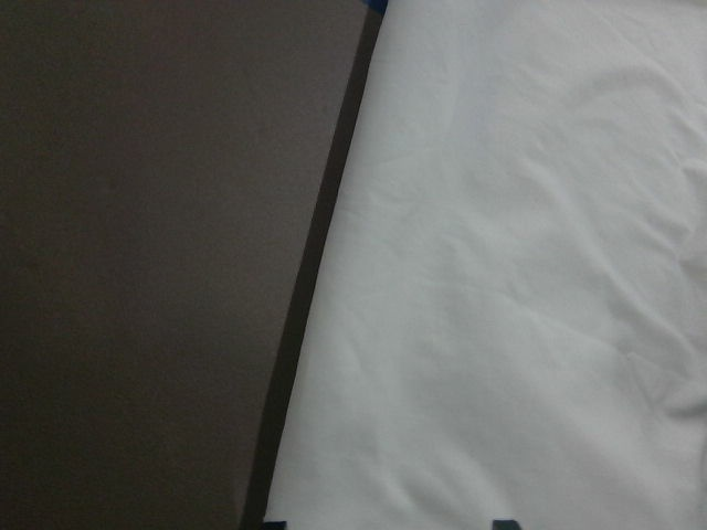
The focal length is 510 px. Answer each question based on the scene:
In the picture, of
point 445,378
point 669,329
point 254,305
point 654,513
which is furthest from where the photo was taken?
point 669,329

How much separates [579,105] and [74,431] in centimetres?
25.1

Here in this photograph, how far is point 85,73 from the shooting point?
6.06 inches

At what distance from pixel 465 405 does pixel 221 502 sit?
91 mm

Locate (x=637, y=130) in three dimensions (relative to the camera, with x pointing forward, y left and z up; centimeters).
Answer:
(27.1, -15.0, 7.3)

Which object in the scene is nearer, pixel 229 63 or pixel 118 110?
pixel 118 110

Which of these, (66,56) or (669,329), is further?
(669,329)

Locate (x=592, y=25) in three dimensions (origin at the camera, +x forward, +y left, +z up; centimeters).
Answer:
(26.9, -12.5, 12.7)

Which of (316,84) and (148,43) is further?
(316,84)

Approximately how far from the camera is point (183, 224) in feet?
0.522

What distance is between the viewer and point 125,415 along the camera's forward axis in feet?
0.466

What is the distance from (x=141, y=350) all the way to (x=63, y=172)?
0.182 ft

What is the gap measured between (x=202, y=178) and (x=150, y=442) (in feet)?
0.265

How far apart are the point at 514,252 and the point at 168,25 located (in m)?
0.154

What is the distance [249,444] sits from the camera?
6.12 inches

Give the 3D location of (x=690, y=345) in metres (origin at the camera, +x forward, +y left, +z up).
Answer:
(0.250, -0.164, -0.038)

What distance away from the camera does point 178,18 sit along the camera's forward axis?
6.74 inches

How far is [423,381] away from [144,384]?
0.093m

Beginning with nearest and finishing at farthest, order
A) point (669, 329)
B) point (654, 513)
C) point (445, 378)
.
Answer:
point (445, 378) → point (654, 513) → point (669, 329)

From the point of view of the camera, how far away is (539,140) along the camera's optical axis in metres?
0.235

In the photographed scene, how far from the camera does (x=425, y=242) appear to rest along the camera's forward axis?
197 mm

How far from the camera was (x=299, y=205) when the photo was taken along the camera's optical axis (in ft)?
0.586

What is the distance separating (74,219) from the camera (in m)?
0.145
